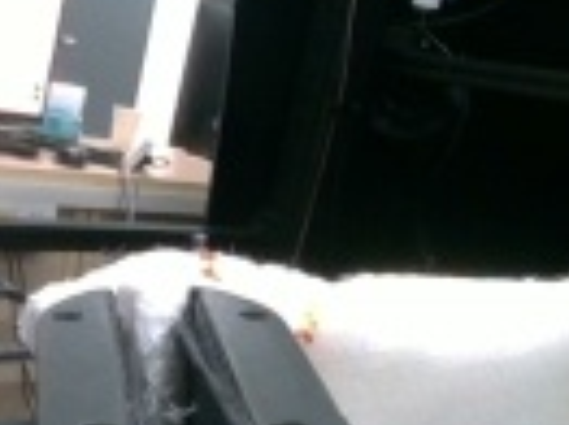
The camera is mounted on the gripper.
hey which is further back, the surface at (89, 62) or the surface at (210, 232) It would be the surface at (89, 62).
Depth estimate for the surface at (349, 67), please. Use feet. The depth is 5.2 feet.
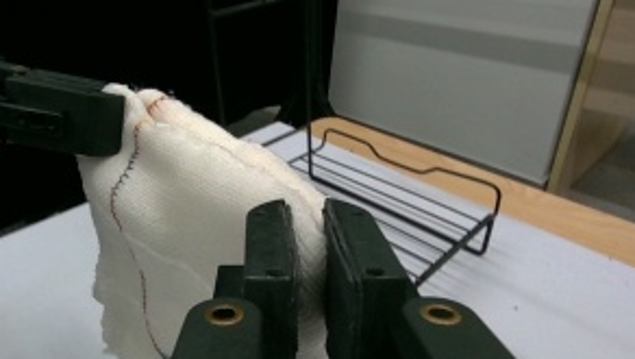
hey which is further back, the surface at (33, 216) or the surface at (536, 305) It would be the surface at (33, 216).
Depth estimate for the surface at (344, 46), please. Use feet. The depth is 6.0 feet.
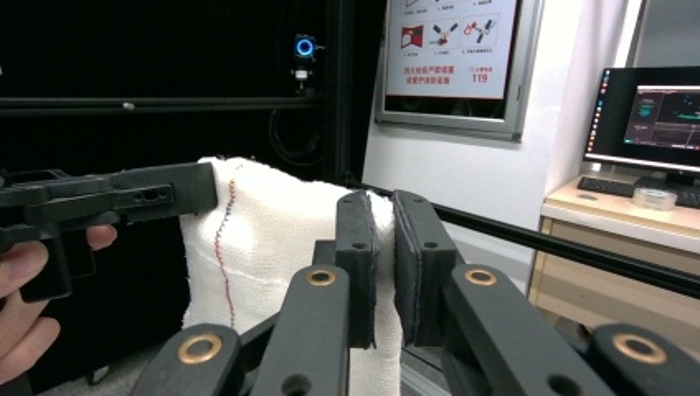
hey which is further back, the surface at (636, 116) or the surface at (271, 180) It would be the surface at (636, 116).
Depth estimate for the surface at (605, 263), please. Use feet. The depth is 2.7 feet.
